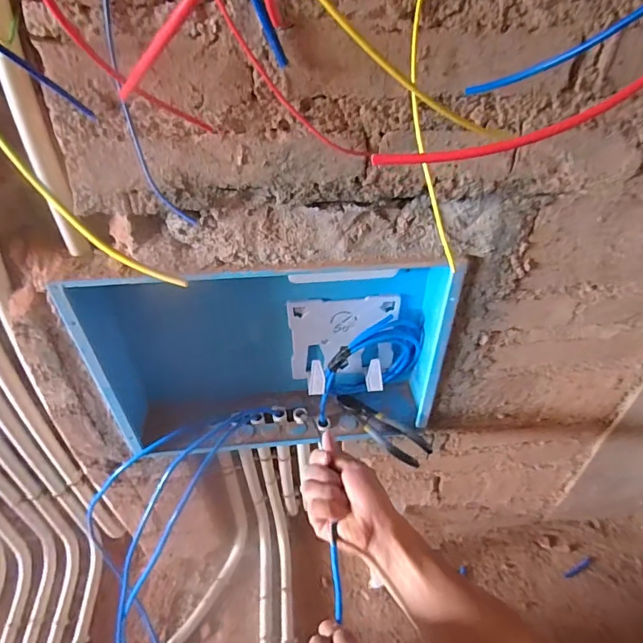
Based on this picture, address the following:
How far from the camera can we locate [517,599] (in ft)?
2.682

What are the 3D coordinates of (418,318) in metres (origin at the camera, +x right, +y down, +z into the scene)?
(0.131, -0.003, 0.610)

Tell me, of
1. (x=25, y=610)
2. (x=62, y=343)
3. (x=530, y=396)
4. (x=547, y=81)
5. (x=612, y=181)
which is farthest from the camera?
(x=25, y=610)

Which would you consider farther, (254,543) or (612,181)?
(254,543)

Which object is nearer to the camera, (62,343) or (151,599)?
(62,343)

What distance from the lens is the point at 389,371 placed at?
66.7cm

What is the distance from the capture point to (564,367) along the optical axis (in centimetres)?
58.8

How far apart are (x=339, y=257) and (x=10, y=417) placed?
0.495m

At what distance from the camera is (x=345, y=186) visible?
1.256 feet

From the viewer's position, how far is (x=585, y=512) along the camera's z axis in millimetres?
919

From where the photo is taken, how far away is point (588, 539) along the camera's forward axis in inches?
35.43

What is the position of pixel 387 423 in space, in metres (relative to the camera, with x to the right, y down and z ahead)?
(0.093, 0.144, 0.638)

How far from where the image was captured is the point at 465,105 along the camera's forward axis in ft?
1.153

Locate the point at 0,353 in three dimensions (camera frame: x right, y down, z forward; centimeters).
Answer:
(-36.4, 3.6, 51.3)

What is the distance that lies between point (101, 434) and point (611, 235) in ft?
2.066

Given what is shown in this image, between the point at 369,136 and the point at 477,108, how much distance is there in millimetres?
87

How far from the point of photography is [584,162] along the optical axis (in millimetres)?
392

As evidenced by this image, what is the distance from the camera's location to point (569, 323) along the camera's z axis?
52.9 cm

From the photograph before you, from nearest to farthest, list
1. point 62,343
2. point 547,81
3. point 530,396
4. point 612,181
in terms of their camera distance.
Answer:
point 547,81 → point 612,181 → point 62,343 → point 530,396

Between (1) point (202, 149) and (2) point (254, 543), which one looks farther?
(2) point (254, 543)

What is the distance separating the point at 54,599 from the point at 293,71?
0.977 meters

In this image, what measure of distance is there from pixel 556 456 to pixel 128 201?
28.82 inches

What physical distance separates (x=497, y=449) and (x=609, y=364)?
21.3cm
